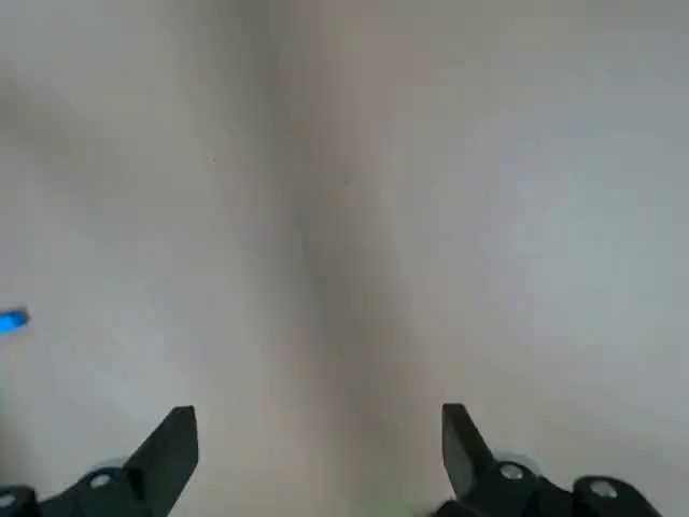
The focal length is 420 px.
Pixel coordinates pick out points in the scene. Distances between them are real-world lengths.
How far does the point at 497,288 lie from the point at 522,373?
0.457 feet

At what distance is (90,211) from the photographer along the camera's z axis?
572 mm

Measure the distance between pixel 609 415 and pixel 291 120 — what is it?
0.64m

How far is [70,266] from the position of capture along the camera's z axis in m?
0.59

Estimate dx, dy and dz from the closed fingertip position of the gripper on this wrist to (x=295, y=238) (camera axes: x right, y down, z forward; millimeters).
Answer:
(-61, -85, 424)

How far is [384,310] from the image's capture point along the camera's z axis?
0.60 metres

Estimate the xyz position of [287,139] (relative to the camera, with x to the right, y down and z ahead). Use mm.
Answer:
(-77, -161, 553)

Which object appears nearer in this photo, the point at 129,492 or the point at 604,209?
the point at 129,492

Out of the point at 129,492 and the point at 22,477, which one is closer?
the point at 129,492

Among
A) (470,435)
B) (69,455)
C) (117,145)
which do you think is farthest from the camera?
(69,455)

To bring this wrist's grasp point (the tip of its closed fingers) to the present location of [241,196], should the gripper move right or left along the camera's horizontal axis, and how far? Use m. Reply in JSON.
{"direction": "left", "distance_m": 0.133}

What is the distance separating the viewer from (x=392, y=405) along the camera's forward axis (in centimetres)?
62.9

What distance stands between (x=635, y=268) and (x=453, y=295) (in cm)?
26.3

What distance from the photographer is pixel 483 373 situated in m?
0.62

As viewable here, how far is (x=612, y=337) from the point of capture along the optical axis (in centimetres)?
60.9

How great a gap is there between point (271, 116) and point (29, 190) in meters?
0.35

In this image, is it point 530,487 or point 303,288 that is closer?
point 530,487

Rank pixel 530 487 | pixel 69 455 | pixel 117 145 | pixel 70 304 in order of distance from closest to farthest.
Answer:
pixel 530 487
pixel 117 145
pixel 70 304
pixel 69 455

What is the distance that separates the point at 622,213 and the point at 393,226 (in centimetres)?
32.0

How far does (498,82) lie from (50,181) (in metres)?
0.61

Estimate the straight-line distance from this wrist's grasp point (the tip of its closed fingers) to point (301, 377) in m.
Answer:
0.48

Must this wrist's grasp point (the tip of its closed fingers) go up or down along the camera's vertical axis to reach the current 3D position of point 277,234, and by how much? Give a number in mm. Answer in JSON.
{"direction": "up", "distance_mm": 91}

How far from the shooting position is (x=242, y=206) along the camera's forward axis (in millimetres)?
571

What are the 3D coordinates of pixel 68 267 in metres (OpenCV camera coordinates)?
(-0.394, 0.010, 0.588)

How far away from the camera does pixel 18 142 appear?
0.55m

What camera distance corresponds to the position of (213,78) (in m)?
0.54

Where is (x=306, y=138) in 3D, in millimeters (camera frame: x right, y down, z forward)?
(-53, -162, 553)
